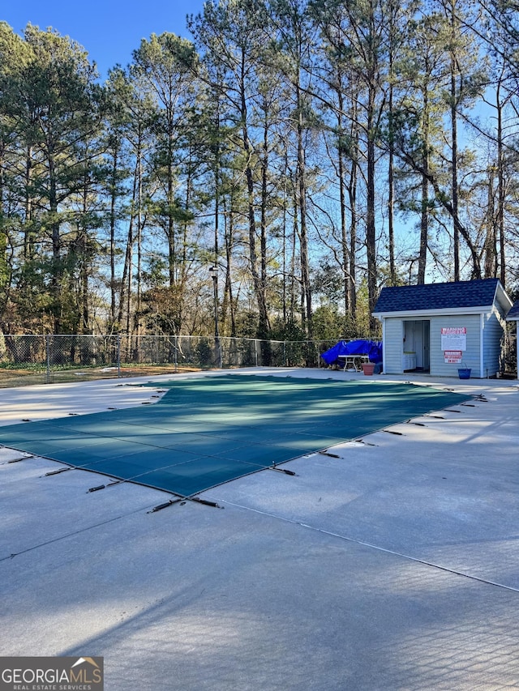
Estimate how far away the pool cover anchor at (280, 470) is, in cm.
452.7
